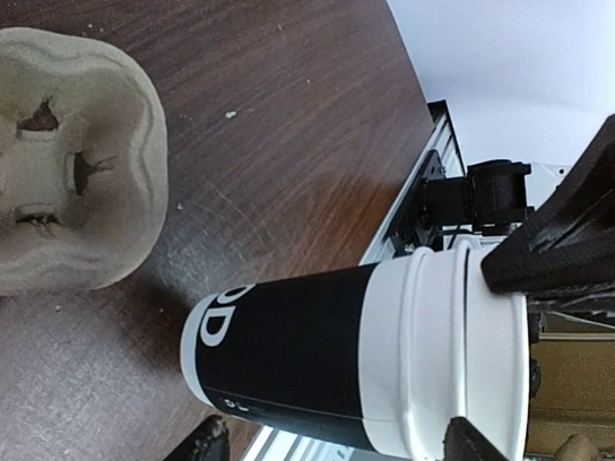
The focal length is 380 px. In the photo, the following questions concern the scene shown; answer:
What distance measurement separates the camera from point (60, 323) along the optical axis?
0.157 m

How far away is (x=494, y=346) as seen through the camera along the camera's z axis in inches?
3.68

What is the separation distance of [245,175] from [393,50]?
0.333 metres

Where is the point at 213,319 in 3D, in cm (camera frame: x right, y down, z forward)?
(-4.3, 4.0, 16.6)

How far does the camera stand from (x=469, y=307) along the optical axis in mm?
103

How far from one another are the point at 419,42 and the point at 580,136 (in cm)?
31.4

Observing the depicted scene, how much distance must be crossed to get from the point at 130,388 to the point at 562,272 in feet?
0.675

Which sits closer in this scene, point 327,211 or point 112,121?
point 112,121

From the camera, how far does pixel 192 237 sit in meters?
0.224

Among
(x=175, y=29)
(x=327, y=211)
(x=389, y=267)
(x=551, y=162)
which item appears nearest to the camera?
(x=389, y=267)

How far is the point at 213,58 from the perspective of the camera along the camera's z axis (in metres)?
0.241

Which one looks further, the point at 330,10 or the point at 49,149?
the point at 330,10

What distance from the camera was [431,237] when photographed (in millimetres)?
476

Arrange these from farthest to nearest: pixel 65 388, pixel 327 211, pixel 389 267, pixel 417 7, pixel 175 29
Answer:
1. pixel 417 7
2. pixel 327 211
3. pixel 175 29
4. pixel 65 388
5. pixel 389 267

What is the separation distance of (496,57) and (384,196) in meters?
0.322

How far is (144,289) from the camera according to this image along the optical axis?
196 millimetres

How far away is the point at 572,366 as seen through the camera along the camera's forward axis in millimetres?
2113

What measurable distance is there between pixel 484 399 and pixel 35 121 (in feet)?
0.707

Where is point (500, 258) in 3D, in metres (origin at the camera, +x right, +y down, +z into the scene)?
(0.058, 0.008, 0.104)

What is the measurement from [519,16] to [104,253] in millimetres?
588

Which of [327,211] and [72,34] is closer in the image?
[72,34]

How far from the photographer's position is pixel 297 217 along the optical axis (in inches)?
11.80

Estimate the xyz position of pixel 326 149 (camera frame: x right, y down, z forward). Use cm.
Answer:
(1.6, -7.2, 33.5)
